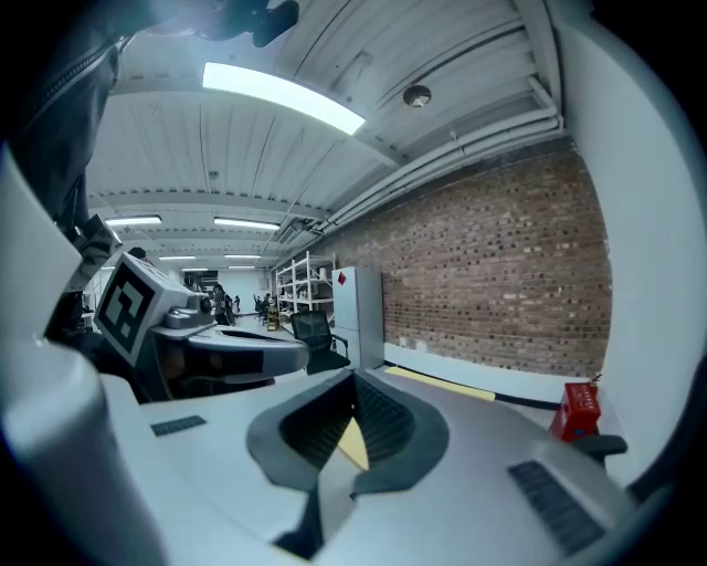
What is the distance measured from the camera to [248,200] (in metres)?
2.310

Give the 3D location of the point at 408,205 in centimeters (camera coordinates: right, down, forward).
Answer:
(71.2, -110.7, 209.1)

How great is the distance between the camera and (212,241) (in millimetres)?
3630

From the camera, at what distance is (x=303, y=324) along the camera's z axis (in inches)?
75.31

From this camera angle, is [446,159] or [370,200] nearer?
[446,159]

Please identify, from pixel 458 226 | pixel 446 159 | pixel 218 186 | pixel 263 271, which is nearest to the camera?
pixel 446 159

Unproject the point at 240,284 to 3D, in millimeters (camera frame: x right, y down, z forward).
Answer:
(-3619, -55, 4636)

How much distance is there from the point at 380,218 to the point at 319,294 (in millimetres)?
2277

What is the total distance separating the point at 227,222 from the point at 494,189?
373.2cm

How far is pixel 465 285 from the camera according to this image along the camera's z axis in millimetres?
1594

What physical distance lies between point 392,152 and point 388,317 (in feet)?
7.283

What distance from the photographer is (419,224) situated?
1986mm

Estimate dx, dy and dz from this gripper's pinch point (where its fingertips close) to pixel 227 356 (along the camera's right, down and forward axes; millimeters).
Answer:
(-98, 4, 4)

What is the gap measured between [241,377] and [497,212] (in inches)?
80.70

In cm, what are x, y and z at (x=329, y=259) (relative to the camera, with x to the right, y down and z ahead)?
(-53.5, -55.6, 337.1)

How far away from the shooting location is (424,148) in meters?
1.619

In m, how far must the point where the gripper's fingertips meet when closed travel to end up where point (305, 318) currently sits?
1.972

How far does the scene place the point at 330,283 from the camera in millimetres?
3278

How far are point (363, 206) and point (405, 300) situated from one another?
150.7 centimetres

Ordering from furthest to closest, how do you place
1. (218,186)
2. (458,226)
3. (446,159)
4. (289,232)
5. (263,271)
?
1. (263,271)
2. (289,232)
3. (218,186)
4. (458,226)
5. (446,159)

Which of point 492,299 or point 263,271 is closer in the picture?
point 492,299

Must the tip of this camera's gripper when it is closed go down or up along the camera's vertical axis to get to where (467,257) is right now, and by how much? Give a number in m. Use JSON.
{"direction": "up", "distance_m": 0.363}

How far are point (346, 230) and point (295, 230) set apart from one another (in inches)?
46.51

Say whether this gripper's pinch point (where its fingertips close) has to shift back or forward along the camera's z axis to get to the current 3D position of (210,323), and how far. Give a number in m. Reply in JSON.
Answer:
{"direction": "forward", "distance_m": 0.049}

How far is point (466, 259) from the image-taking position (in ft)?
5.146

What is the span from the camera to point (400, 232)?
87.33 inches

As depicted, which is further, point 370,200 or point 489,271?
point 370,200
